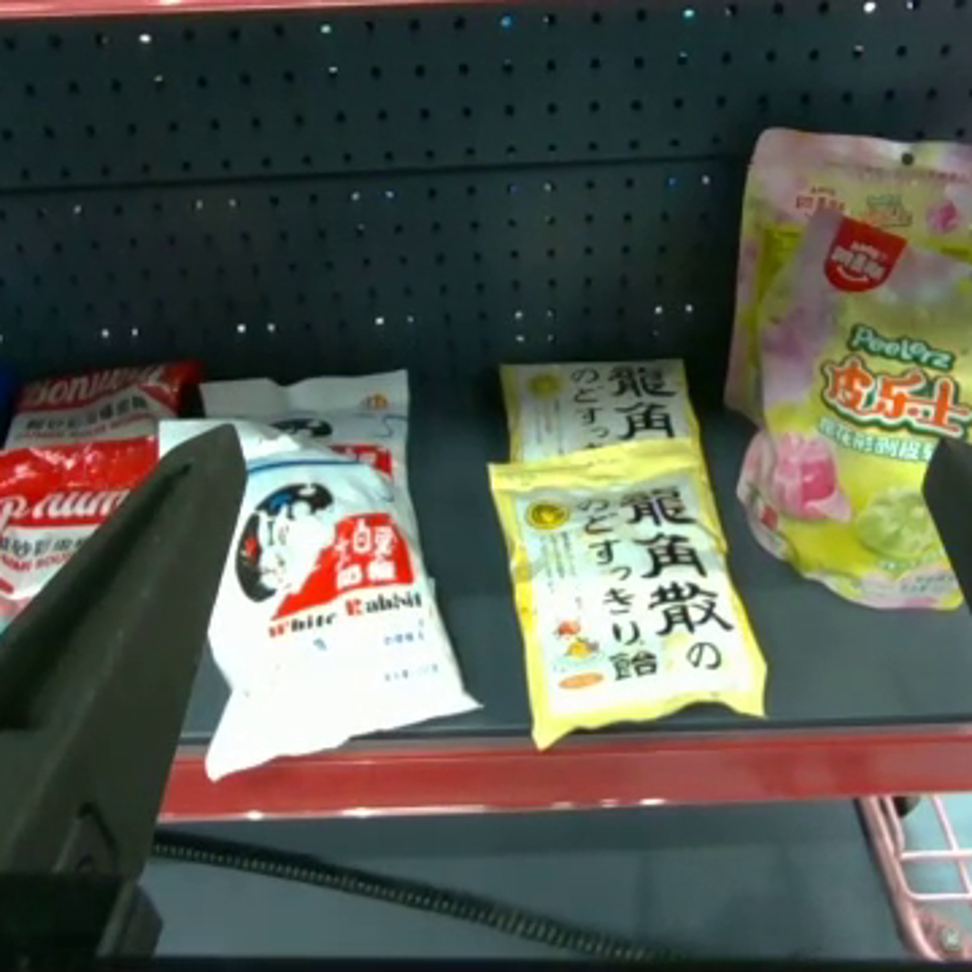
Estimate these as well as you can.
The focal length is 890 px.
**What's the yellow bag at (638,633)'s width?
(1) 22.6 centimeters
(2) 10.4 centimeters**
(2)

